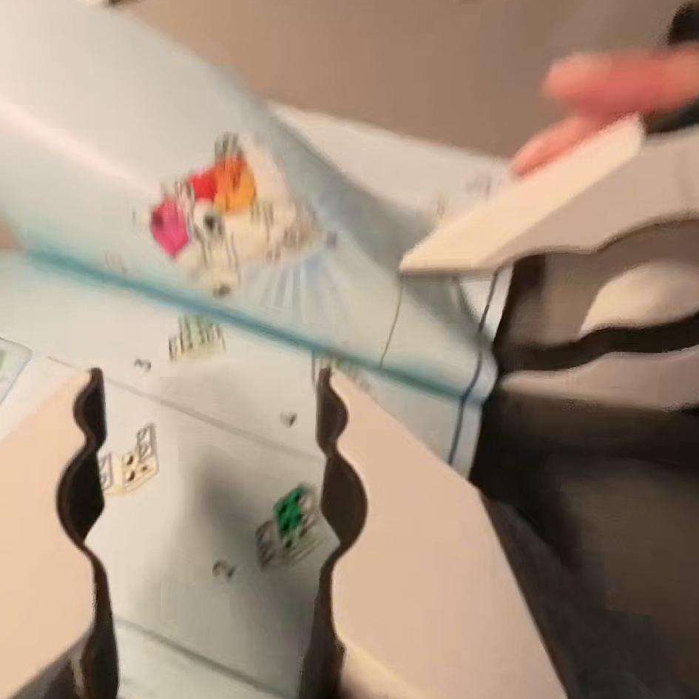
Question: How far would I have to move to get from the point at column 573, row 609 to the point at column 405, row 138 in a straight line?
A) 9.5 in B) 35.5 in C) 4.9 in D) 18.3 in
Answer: A)

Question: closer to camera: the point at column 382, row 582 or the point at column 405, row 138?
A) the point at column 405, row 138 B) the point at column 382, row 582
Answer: B)

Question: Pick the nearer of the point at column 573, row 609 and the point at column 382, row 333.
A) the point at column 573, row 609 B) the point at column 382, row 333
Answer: A)

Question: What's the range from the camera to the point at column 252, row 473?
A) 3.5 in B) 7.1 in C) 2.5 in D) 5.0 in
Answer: B)

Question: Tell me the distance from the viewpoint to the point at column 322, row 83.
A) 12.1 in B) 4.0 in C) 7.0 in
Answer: A)

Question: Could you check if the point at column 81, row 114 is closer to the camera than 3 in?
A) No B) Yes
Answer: A)

